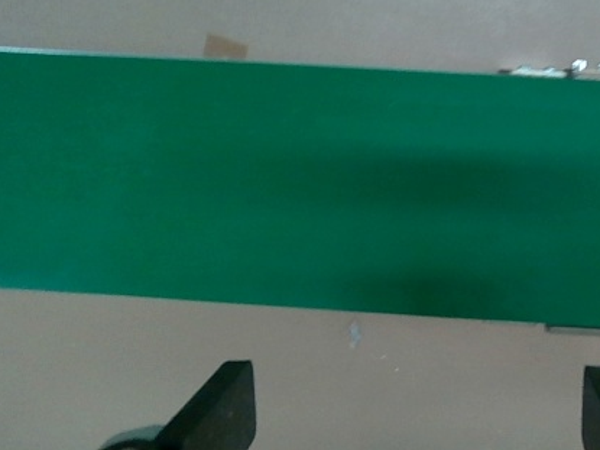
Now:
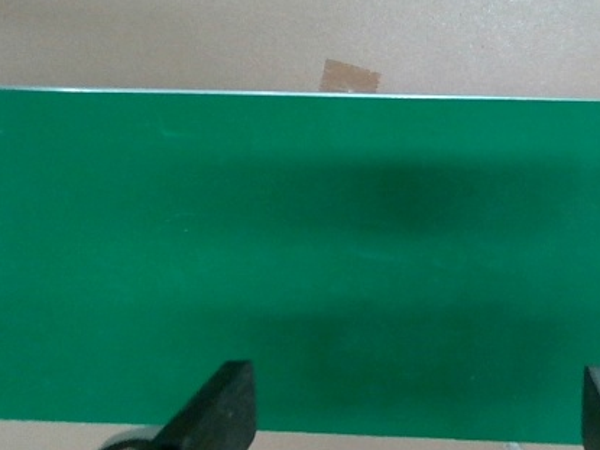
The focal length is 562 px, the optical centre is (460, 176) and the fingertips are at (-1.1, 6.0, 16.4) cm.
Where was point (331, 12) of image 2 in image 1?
out of view
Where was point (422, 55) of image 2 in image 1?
[279, 32]
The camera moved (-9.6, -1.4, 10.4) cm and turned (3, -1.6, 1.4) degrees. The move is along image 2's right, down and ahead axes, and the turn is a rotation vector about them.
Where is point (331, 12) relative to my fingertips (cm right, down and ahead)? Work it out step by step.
In image 1: out of view, so can't triangulate
Depth by eye ≈ 28.5 cm
Right of the camera = (x - centre x) * depth / focal length = (331 - 460) * 28.5 / 562 = -6.5 cm
Down from the camera = (y - centre y) * depth / focal length = (12 - 176) * 28.5 / 562 = -8.3 cm
Offset = (right, down, depth) - fingertips = (-6.5, -8.3, 28.5) - (-1.1, 6.0, 16.4) = (-5.4, -14.3, 12.1) cm
Would the fingertips close on that exact spot? no
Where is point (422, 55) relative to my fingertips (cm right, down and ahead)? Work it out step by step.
In image 1: (279, 32)
Lens distortion: small
Corrected for the turn = (279, 32) rotated by (-3, 1.6, -1.4) degrees = (295, 68)
Parallax in x = 295 - 422 = -127 px
Pixels from centre = 295 - 460 = -165 px
Depth = (focal length * move right - pixels from centre * move ahead) / parallax = (562 * (-9.6) - (-165) * 10.4) / (-127) = (-5395.2 - (-1716)) / (-127) = -3679.2 / (-127) = 29.0 cm
Right of the camera = (x - centre x) * depth / focal length = (422 - 460) * 29.0 / 562 = -2.0 cm
Down from the camera = (y - centre y) * depth / focal length = (55 - 176) * 29.0 / 562 = -6.2 cm
Offset = (right, down, depth) - fingertips = (-2.0, -6.2, 29.0) - (-1.1, 6.0, 16.4) = (-0.9, -12.2, 12.6) cm
Would the fingertips close on that exact spot? no
